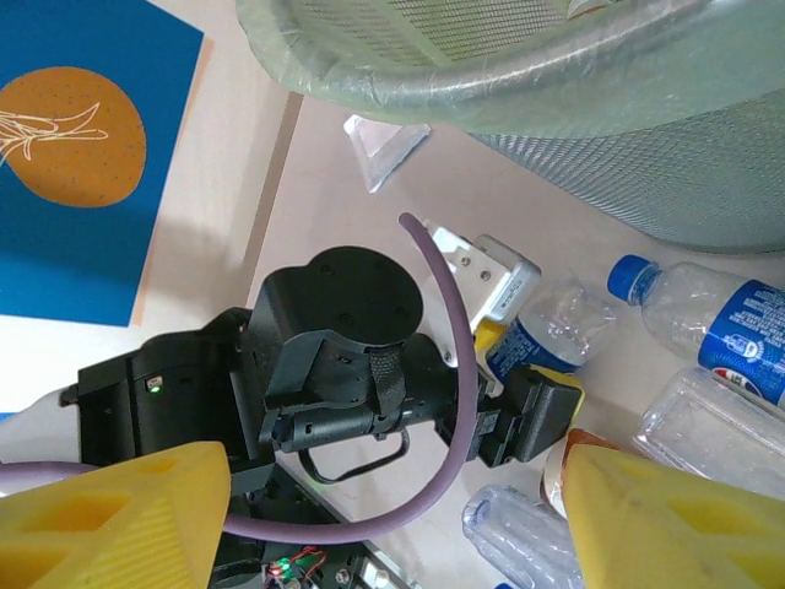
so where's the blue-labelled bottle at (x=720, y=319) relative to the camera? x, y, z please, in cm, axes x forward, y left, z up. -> (25.5, -17.7, -1.3)
